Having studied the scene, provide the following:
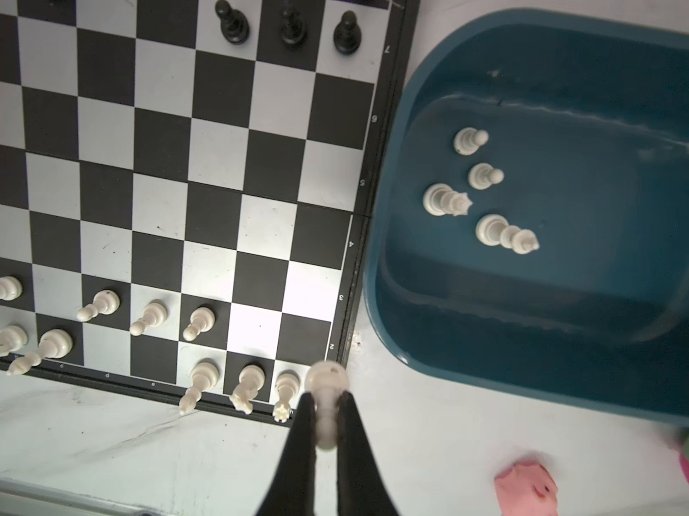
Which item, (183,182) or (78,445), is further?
(78,445)

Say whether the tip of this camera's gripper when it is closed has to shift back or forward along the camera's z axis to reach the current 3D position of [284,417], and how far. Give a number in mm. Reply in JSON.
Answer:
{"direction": "forward", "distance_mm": 92}

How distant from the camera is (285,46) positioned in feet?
0.523

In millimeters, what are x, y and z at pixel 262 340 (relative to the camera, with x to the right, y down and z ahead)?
(-59, 55, 205)

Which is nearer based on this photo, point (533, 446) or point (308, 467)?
point (308, 467)

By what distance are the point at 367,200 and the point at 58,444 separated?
0.341 metres

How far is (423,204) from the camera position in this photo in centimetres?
20.0

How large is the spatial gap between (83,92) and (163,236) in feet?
0.305

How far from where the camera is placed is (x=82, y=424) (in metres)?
0.245

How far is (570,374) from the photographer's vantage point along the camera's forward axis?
0.614ft

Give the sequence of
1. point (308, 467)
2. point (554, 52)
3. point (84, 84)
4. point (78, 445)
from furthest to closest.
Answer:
point (78, 445)
point (84, 84)
point (554, 52)
point (308, 467)

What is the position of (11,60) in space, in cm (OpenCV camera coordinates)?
(-20.2, -11.2, 15.5)

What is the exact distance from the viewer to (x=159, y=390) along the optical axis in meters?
0.214

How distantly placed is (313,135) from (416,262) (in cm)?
10.8

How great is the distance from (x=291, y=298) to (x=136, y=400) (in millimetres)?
172

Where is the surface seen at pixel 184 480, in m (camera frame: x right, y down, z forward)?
(-0.146, 0.189, 0.261)

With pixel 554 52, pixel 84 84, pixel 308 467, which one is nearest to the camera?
pixel 308 467

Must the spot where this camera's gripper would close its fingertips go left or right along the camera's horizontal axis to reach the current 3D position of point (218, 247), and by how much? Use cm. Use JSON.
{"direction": "left", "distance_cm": 7.6}

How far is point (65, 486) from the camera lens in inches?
10.32

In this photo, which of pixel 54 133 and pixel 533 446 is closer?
pixel 54 133

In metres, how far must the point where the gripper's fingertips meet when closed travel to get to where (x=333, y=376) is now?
0.010

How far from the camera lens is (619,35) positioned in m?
0.124

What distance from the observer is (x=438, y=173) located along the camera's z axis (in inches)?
7.73

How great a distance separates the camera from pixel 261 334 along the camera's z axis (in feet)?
0.668

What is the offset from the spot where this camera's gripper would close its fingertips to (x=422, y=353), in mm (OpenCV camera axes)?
(50, 3, 69)

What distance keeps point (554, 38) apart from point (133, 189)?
0.238 m

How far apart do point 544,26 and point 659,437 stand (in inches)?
12.10
